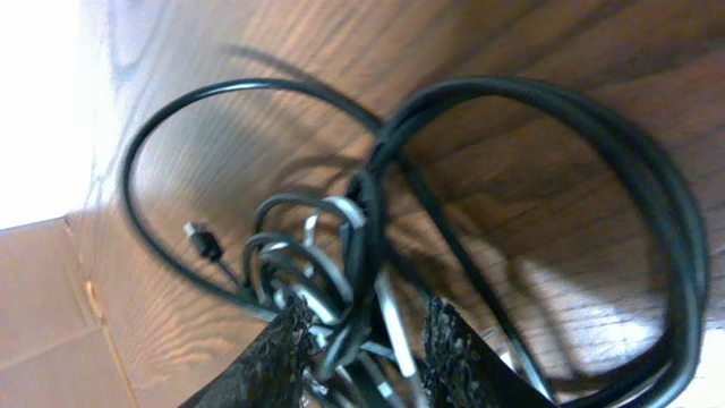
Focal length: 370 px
Say which is more distant from the camera: point (466, 168) or point (585, 71).
(A) point (466, 168) (B) point (585, 71)
-> (A)
How far is it from point (467, 167) over to point (382, 150)?
(A) 1.6 cm (B) 3.0 cm
-> (B)
From the camera's viewpoint, is point (222, 40) closer in than point (467, 167)?
(A) Yes (B) No
-> (B)
How far is point (483, 43) from where the picture was taken?
(A) 16.4 cm (B) 6.8 cm (C) 10.5 cm (D) 25.6 cm
-> (C)
Give an estimate of the distance between point (466, 168) and point (297, 252).
(A) 4.8 cm (B) 20.3 cm (C) 7.8 cm (D) 12.6 cm
-> (C)
distance camera point (297, 252)
(A) 15.5 cm (B) 9.6 cm (C) 24.9 cm
-> (A)
